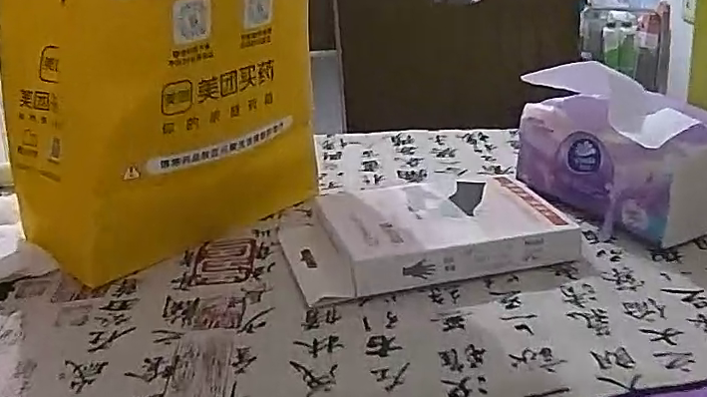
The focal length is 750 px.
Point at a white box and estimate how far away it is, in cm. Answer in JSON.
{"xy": [390, 238], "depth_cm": 38.4}
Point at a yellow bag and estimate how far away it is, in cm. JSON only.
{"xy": [175, 135], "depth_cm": 36.7}
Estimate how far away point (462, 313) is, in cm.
36.5
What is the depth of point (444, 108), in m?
1.166
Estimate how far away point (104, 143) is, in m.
0.346
